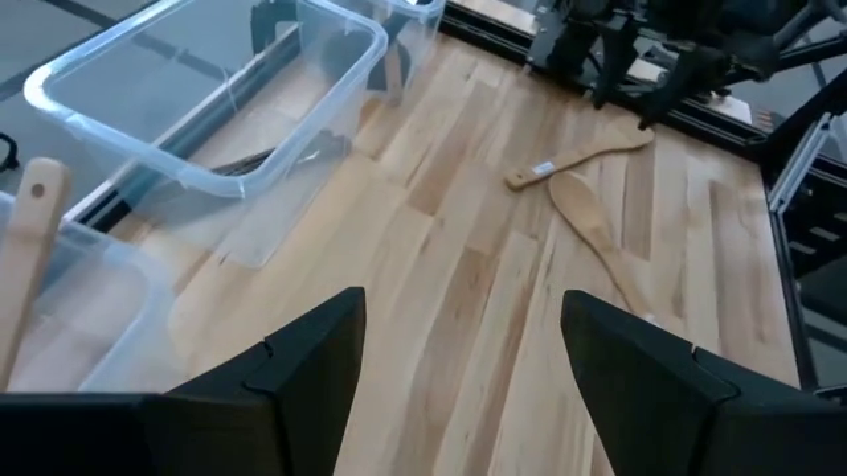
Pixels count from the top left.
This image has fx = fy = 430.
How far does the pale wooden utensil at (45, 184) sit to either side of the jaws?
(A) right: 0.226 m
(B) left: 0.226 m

(B)

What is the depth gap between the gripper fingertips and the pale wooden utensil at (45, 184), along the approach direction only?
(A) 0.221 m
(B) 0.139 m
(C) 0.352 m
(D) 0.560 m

(B)

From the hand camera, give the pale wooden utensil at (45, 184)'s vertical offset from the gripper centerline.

Up: 0.004 m

